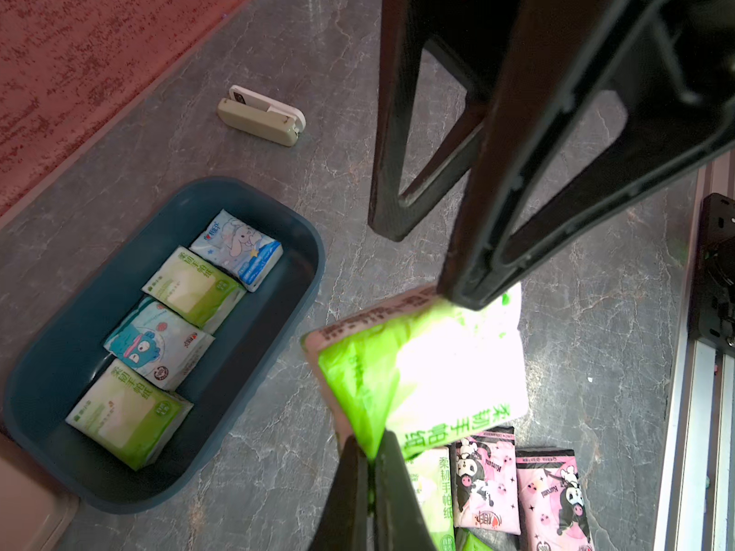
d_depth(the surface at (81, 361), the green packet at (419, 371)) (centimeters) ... 19
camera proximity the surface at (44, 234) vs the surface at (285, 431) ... surface at (285, 431)
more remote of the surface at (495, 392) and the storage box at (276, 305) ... storage box at (276, 305)
